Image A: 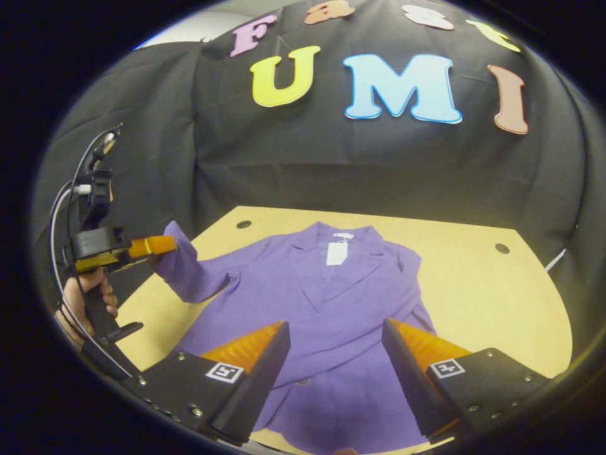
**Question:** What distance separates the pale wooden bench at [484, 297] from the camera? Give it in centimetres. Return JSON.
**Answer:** {"answer_cm": 26.0}

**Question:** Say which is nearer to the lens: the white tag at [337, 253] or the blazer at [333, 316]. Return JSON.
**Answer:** {"answer": "blazer"}

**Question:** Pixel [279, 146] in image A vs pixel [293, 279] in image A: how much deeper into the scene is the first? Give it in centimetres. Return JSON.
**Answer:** {"answer_cm": 27.6}

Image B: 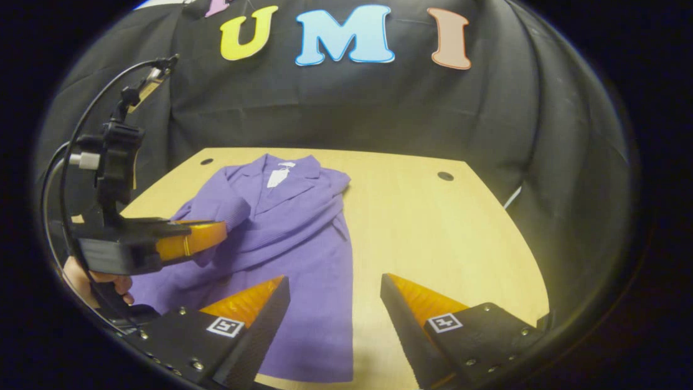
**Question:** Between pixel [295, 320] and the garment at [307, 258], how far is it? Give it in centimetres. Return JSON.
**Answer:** {"answer_cm": 11.6}

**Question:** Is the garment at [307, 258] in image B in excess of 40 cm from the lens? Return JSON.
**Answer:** {"answer": false}

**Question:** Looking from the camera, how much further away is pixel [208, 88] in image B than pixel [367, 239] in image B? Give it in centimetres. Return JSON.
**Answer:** {"answer_cm": 26.4}

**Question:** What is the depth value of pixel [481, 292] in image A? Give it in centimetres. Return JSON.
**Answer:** {"answer_cm": 27.4}

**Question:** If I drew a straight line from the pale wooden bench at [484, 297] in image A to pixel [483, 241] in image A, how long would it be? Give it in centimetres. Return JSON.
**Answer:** {"answer_cm": 24.9}

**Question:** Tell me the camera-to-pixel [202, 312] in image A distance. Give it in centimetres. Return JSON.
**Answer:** {"answer_cm": 33.4}

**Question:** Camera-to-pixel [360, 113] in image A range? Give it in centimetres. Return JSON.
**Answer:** {"answer_cm": 50.8}

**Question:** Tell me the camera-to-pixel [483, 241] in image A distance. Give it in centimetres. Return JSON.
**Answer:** {"answer_cm": 41.0}

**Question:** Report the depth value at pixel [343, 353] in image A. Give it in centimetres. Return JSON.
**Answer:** {"answer_cm": 23.0}

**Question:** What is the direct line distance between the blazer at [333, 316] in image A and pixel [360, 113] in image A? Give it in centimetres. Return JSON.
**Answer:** {"answer_cm": 61.1}

